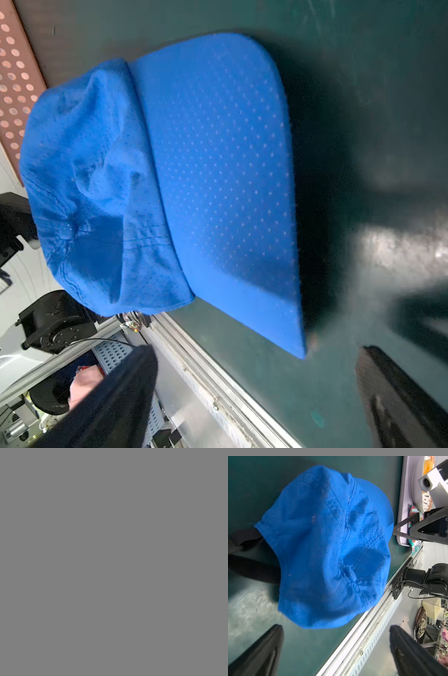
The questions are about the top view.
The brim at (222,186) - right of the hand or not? No.
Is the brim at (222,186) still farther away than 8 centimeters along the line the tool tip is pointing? No.
